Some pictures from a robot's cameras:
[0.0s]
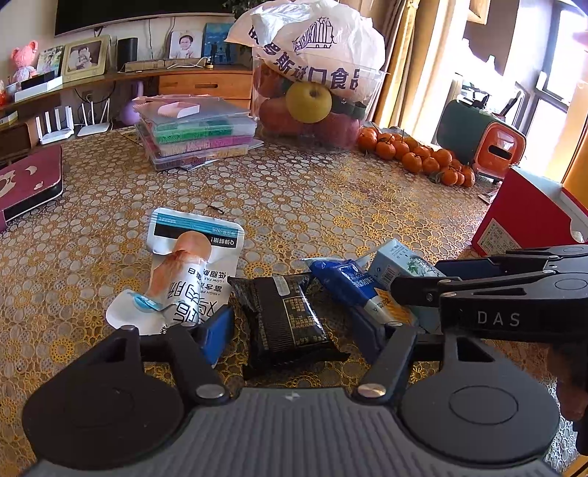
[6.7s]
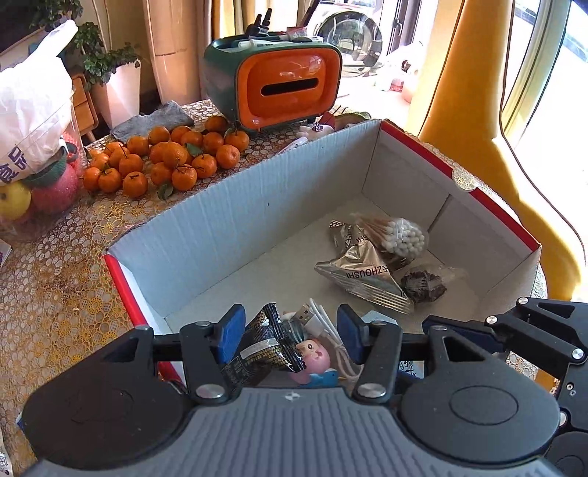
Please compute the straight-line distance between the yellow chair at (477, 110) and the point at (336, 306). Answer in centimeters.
54.1 cm
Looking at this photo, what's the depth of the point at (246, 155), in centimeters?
38.1 cm
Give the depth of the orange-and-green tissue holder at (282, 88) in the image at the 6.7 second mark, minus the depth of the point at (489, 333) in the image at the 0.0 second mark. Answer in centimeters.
27.0 cm
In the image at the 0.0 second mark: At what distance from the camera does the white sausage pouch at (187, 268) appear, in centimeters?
16.8 cm
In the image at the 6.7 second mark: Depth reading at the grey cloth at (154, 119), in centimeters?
43.6 cm
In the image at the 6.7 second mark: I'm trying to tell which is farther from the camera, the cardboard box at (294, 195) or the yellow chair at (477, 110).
the yellow chair
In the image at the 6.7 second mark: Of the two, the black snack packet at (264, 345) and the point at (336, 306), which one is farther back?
the point at (336, 306)
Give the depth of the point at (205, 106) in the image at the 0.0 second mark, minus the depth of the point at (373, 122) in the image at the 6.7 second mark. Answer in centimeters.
9.2 cm
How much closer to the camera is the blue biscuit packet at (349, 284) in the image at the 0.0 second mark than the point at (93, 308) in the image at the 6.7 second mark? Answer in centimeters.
6.0 cm
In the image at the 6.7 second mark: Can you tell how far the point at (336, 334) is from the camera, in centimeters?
20.6 cm
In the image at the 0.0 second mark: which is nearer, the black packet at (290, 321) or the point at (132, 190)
the black packet at (290, 321)
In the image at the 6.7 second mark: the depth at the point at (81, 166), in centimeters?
30.8 cm
